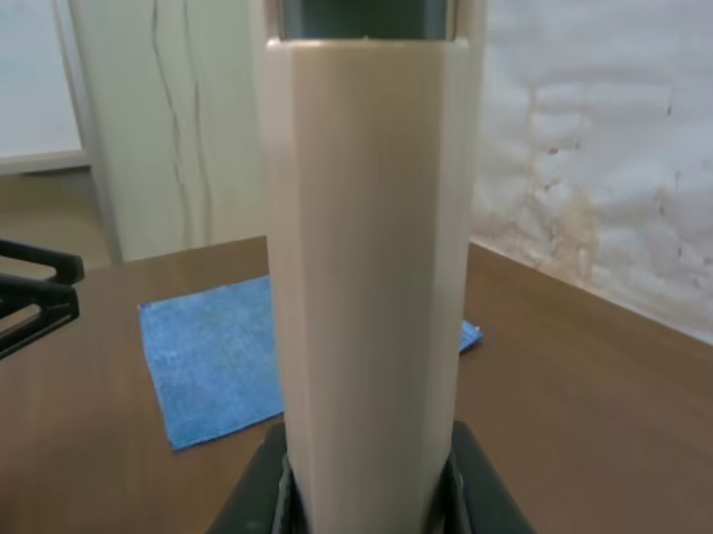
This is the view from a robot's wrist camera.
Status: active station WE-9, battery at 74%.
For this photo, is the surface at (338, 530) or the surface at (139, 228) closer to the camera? The closer one is the surface at (338, 530).
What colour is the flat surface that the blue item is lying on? The blue item is lying on a brown surface.
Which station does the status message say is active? The active station is WE-9.
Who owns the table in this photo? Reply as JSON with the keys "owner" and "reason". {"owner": null, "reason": "The photo can't show who owns the table."}
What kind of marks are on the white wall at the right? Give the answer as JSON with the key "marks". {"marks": "brownish stains"}
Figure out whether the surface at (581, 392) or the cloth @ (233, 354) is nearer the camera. The surface at (581, 392) is the nearer one.
